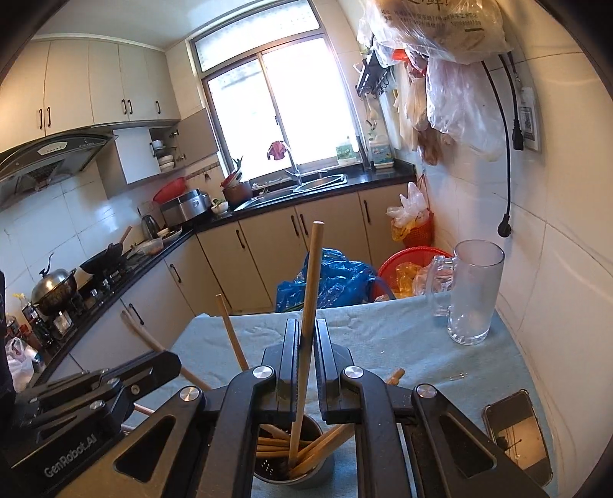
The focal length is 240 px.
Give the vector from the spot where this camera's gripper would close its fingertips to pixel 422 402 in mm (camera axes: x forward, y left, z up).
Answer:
(-69, -38, -9)

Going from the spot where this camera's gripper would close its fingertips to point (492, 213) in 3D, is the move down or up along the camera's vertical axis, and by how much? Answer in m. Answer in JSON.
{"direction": "up", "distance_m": 0.170}

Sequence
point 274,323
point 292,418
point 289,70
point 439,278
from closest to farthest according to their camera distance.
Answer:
point 292,418 < point 439,278 < point 274,323 < point 289,70

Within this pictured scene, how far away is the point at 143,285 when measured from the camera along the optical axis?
1019mm

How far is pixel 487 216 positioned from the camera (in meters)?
0.48

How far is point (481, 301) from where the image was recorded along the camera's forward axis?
26.1cm

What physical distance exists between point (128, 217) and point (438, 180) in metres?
2.02

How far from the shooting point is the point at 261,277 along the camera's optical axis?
5.215 feet

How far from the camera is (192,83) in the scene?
1433 millimetres

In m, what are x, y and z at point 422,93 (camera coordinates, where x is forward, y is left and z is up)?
(0.511, -0.369, 0.526)

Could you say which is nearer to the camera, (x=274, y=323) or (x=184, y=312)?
(x=274, y=323)

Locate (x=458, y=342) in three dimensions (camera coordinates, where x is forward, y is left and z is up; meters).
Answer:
(0.309, -0.255, -0.127)

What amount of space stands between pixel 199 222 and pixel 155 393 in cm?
137.9

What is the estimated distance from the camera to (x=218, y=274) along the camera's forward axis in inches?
64.56

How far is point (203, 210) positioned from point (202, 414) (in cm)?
168.9

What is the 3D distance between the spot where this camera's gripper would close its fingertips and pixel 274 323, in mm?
377

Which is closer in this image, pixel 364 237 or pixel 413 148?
pixel 413 148

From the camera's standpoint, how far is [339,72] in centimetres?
132.6

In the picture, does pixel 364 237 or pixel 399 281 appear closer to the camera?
pixel 399 281

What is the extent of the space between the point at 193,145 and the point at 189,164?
17.9 centimetres

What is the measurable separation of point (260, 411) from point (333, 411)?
0.94 inches

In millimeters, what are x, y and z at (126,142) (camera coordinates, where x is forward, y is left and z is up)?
(1115, 1209, 838)

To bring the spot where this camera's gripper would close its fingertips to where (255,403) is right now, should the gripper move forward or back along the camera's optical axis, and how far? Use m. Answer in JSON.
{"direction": "back", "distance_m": 0.062}

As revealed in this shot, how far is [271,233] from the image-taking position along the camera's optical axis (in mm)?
1414

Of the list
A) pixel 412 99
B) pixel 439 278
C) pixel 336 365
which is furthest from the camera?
pixel 412 99

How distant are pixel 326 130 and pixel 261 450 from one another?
190.7cm

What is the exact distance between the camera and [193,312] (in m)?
1.37
